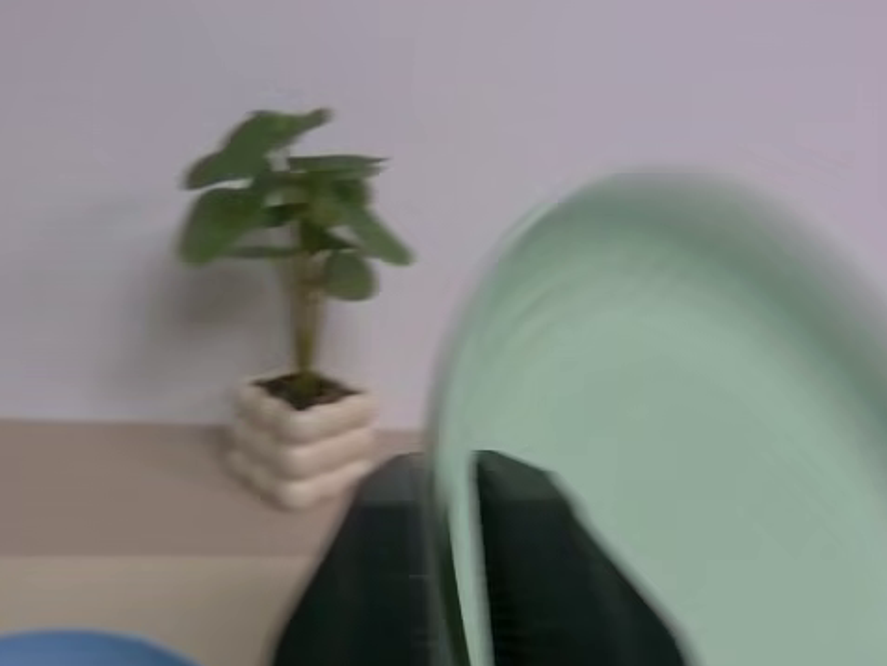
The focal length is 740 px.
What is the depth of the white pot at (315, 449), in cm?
56.0
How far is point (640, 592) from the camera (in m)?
0.07
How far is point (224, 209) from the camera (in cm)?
47.8
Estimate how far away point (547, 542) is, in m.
0.07
